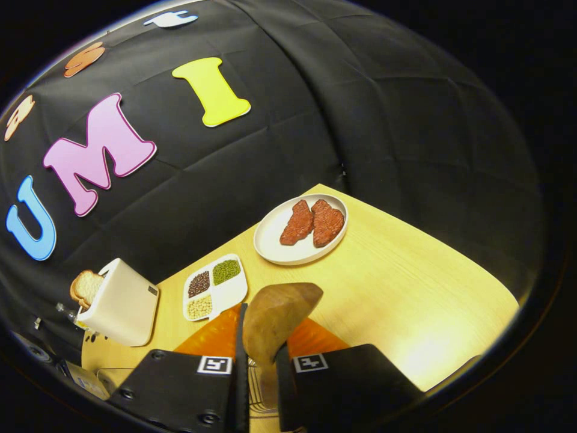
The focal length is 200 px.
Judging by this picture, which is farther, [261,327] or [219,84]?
[219,84]

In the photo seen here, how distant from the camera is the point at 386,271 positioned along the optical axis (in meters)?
0.253

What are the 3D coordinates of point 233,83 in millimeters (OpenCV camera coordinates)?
(-156, -501, 473)

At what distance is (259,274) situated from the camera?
347mm

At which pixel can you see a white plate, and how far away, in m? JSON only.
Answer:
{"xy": [300, 246], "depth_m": 0.360}

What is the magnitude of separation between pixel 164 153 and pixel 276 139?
0.366 meters

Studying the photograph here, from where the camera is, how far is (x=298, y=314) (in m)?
0.077

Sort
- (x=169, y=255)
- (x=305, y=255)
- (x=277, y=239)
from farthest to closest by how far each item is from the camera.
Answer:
(x=169, y=255) → (x=277, y=239) → (x=305, y=255)

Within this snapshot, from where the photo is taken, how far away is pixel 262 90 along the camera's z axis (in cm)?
53.1

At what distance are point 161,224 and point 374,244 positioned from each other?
54.8 centimetres

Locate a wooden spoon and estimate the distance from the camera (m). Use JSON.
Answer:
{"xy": [279, 313], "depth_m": 0.075}

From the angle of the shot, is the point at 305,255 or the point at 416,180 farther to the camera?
the point at 416,180

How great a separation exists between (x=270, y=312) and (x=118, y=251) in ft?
2.047

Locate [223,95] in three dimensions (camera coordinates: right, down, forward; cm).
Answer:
(-18.5, -43.7, 47.1)

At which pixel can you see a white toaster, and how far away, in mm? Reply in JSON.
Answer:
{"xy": [120, 310], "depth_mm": 232}

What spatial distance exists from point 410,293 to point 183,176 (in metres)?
0.596

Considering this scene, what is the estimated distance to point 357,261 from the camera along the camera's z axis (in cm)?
29.0

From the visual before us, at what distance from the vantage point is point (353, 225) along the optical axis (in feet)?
1.185

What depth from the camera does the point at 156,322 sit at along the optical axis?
304 mm

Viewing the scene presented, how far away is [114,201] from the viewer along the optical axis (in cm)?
37.7
